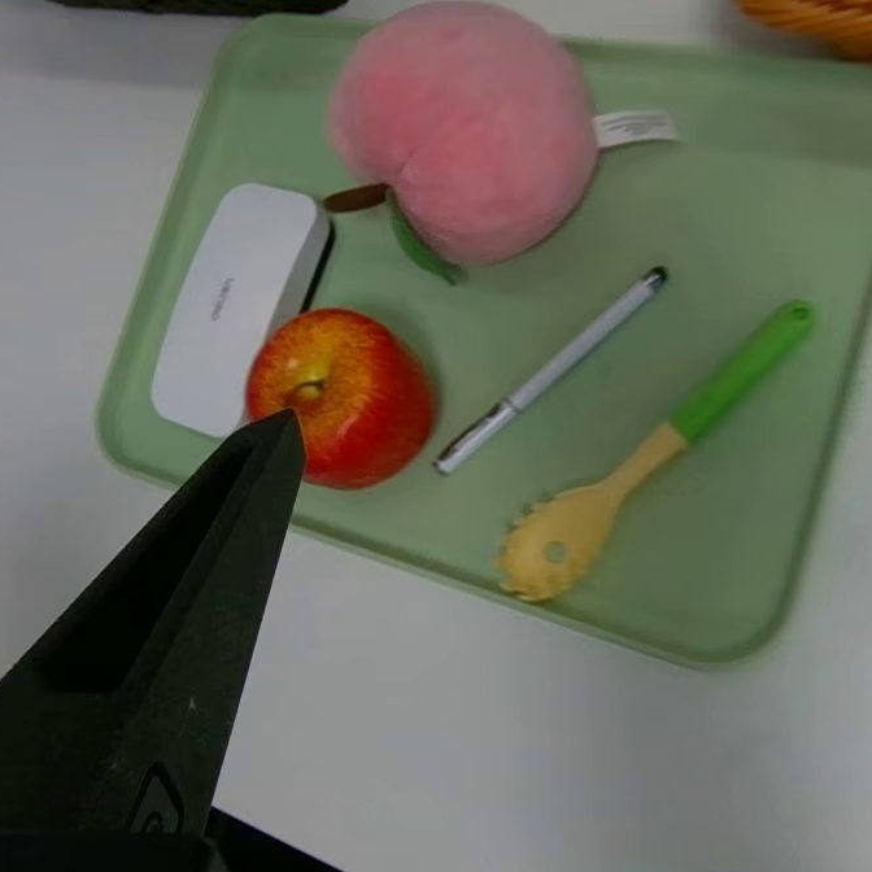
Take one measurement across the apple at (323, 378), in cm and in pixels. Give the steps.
Real size ~ 8.1 cm
Edge pixels: (275, 330), (408, 463)
Apparent size = sqrt((408 - 275)**2 + (463 - 330)**2) = 188 px
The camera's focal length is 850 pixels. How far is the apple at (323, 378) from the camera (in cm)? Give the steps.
Depth = focal length * real size / apparent size = 850 * 8.1 / 188 = 36.6 cm
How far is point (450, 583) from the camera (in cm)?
38.5
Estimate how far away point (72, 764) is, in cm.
6.6
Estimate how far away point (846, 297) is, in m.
0.361
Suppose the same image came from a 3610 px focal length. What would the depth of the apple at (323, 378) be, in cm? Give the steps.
Depth = focal length * real size / apparent size = 3610 * 8.1 / 188 = 155.5 cm
